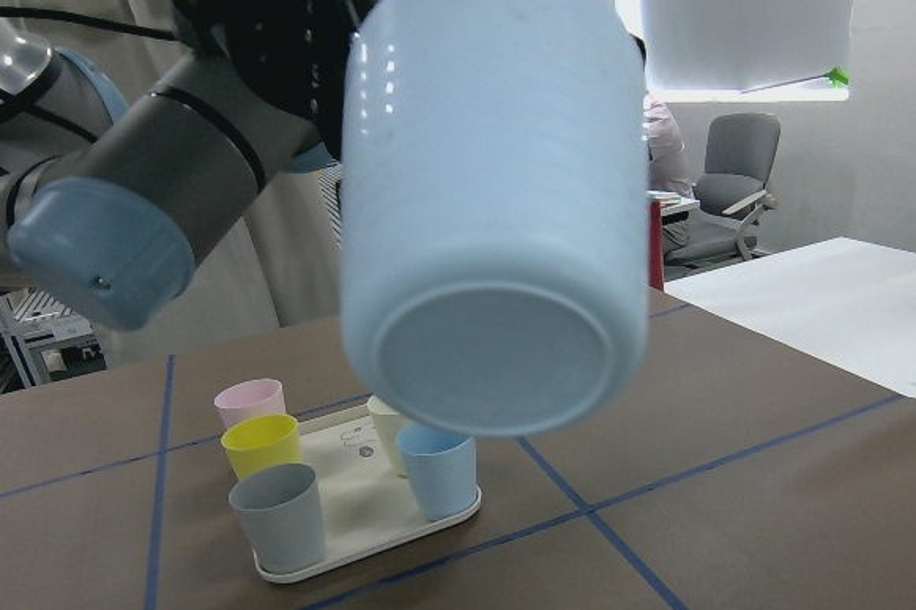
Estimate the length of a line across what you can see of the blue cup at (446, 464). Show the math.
True size ≈ 6.6 cm
Edges: (409, 477), (474, 455)
Size in pixels = √((474 − 409)² + (477 − 455)²) = 69 px
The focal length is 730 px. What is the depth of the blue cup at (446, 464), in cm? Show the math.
Depth = focal length × true size / size in pixels = 730 × 6.6 / 69 = 69.8 cm
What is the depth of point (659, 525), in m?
0.663
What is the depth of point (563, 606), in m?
0.584
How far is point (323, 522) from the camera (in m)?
0.733
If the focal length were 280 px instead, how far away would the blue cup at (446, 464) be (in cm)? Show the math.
Depth = focal length × true size / size in pixels = 280 × 6.6 / 69 = 26.8 cm
